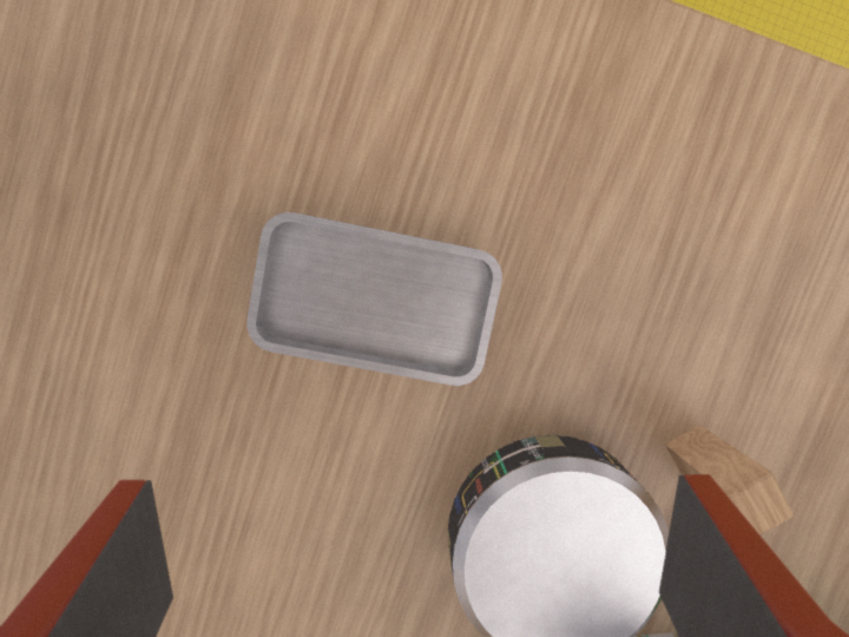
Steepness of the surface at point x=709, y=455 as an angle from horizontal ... 90°
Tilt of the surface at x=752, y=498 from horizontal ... 0°
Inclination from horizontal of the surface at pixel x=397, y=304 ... 0°
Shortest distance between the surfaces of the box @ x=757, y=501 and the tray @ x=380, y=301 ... 88 mm
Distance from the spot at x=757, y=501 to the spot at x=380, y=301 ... 154 mm
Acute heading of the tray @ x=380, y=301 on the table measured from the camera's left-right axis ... 11°
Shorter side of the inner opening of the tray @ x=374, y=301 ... 47 mm
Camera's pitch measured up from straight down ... 8°
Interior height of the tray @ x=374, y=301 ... 12 mm
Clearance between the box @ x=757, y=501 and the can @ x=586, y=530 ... 19 mm
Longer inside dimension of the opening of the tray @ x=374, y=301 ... 86 mm
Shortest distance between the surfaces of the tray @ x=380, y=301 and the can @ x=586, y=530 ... 34 mm
